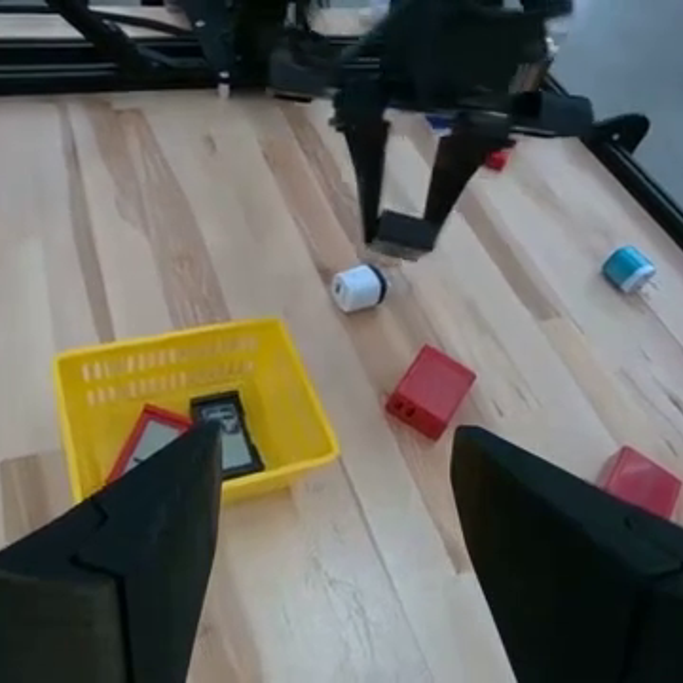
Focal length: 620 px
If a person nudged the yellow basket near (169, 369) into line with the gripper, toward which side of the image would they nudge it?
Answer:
Right.
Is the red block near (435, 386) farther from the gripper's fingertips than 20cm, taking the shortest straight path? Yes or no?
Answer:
Yes.
